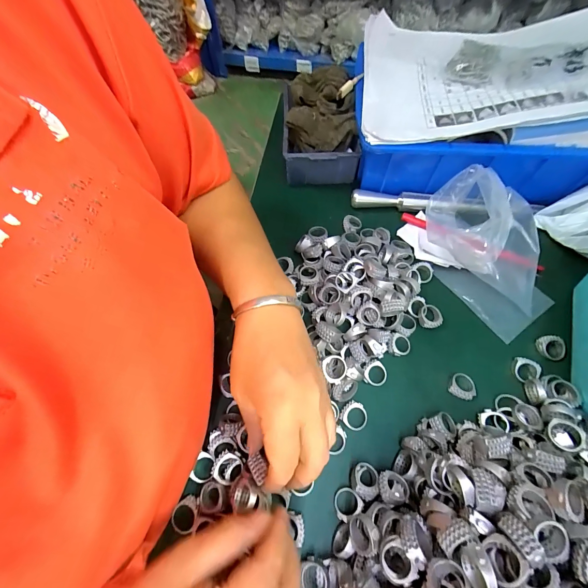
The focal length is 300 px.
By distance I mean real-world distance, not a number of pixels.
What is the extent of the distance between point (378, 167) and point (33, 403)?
1.200ft

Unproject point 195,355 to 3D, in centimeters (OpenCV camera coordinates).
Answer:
(-7.0, 4.4, 21.4)

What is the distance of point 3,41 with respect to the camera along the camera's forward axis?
0.111 m

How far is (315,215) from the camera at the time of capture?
1.267ft

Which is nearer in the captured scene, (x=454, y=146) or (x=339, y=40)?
(x=454, y=146)

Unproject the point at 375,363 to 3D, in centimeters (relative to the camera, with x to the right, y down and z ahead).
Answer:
(7.9, 6.8, 29.7)

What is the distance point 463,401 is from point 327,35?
2162 mm

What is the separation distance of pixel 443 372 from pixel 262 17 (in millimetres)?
2606

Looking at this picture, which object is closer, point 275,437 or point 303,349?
point 275,437

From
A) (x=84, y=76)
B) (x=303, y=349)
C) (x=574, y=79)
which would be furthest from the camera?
(x=574, y=79)

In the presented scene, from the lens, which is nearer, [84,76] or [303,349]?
[84,76]

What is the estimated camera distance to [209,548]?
180 mm

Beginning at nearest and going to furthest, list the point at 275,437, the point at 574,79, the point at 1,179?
the point at 1,179, the point at 275,437, the point at 574,79

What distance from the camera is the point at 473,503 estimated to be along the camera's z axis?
7.85 inches

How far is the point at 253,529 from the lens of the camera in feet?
0.635

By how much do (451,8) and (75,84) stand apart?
6.300 ft

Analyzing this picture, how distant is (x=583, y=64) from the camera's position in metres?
0.297

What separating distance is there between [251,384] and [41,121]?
163 mm

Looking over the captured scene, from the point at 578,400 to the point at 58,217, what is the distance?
394 mm

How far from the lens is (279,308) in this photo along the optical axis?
0.734 feet

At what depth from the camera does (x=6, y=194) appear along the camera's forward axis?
11.4 centimetres

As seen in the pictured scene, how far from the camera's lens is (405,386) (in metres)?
0.299

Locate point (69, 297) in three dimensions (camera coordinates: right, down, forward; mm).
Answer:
(-102, 2, 137)
